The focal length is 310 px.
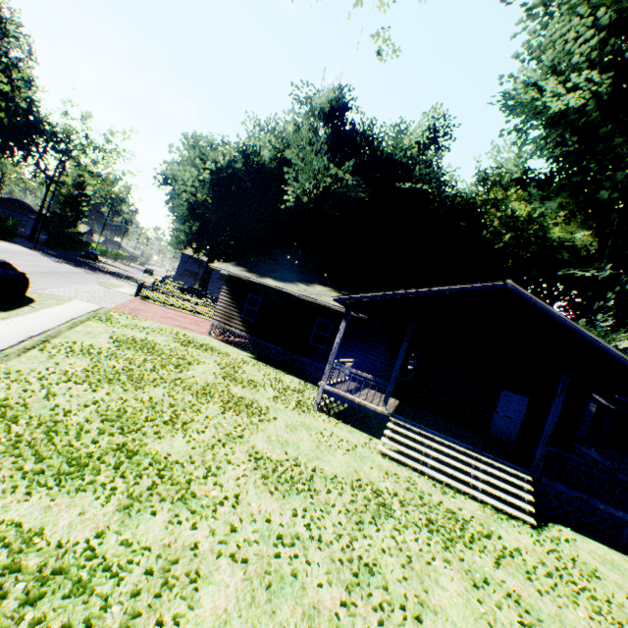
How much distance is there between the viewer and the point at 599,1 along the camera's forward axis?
16516 mm

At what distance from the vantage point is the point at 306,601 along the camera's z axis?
404cm

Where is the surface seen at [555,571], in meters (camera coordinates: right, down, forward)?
(5.25, 5.59, 6.81)

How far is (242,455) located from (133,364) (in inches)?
231

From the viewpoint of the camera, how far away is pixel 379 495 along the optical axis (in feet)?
24.3

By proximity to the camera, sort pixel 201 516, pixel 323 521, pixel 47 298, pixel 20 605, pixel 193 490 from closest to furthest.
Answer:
pixel 20 605
pixel 201 516
pixel 193 490
pixel 323 521
pixel 47 298

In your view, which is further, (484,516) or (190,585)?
(484,516)

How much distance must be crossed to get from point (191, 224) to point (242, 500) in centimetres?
2682

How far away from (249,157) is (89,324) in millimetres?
17035

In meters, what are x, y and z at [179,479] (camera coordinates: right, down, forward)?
(-2.39, 2.93, 5.56)

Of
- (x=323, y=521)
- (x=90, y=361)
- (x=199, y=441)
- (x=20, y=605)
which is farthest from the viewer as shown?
(x=90, y=361)

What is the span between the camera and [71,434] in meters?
5.77

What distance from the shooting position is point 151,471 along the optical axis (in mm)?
5516

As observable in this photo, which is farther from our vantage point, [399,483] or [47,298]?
[47,298]

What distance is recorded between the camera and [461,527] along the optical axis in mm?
7246

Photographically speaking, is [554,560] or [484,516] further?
[484,516]

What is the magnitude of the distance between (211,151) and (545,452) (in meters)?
25.3

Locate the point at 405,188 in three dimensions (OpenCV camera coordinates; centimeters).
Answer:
(675, -921, 2311)

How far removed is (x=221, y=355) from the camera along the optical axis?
16.5 metres

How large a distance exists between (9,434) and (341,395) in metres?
9.53

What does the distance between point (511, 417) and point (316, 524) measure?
1283cm

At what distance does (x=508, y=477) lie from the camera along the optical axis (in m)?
9.73

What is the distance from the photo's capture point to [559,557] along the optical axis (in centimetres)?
745
